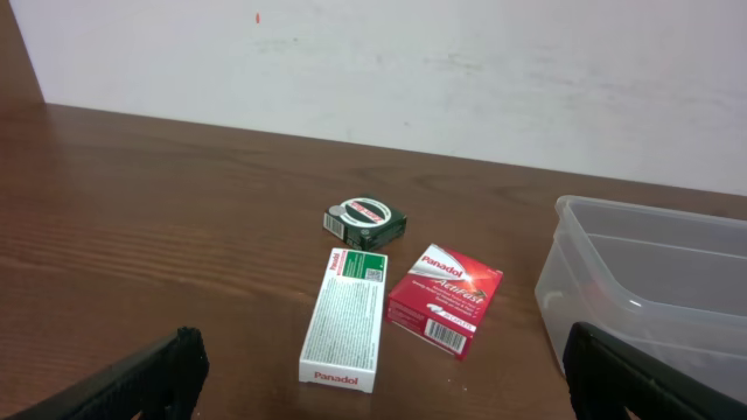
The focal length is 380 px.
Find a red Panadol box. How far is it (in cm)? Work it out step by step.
Pixel: (441, 295)
Edges: (402, 279), (483, 316)
Size in pixels = sqrt((483 - 402)^2 + (316 - 279)^2) = 89 px
Actual size ≈ 6.9 cm
Depth = focal length * actual size / size in pixels = 380 * 6.9 / 89 = 29.5 cm
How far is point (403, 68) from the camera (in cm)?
54.1
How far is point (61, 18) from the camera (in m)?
0.53
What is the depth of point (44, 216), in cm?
37.0
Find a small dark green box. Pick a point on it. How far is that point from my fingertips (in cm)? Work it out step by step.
Where the fingertips would meet: pixel (372, 345), depth ≈ 9.5 cm
Small dark green box: pixel (364, 222), depth ≈ 38.2 cm
Forward = object depth - fingertip depth = 38.2 - 9.5 = 28.7 cm
Right of the fingertips ≈ -1.1 cm
Down from the fingertips ≈ -2.3 cm
Distance = sqrt(forward^2 + right^2 + down^2) = sqrt(28.7^2 + (-1.1)^2 + (-2.3)^2) = 28.8 cm
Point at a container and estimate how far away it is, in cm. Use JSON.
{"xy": [644, 275], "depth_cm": 35.3}
